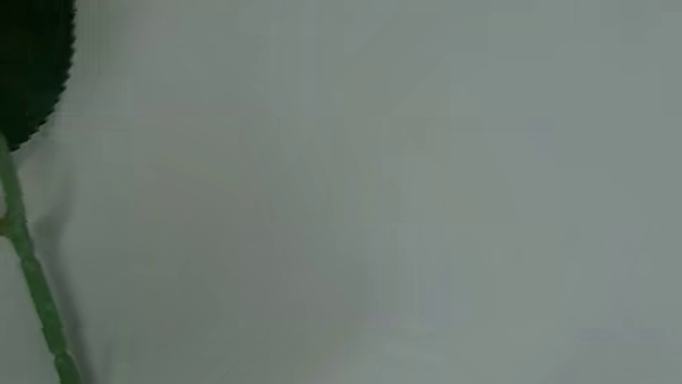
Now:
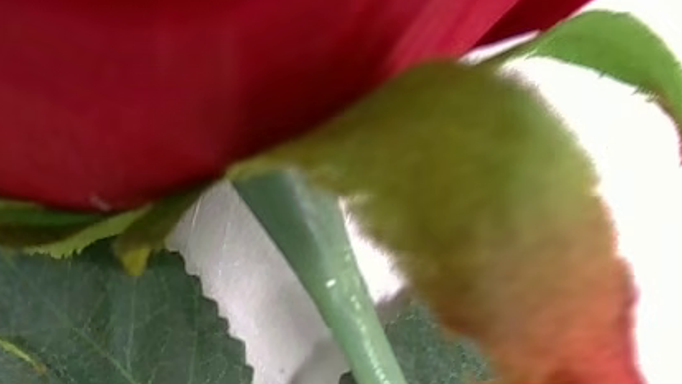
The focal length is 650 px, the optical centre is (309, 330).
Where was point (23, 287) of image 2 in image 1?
out of view
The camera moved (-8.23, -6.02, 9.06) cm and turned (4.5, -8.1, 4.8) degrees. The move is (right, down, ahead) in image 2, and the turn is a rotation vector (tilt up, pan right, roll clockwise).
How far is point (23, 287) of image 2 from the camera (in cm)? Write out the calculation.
Same point in image 1: out of view, so can't triangulate
Depth by eye ≈ 8.9 cm
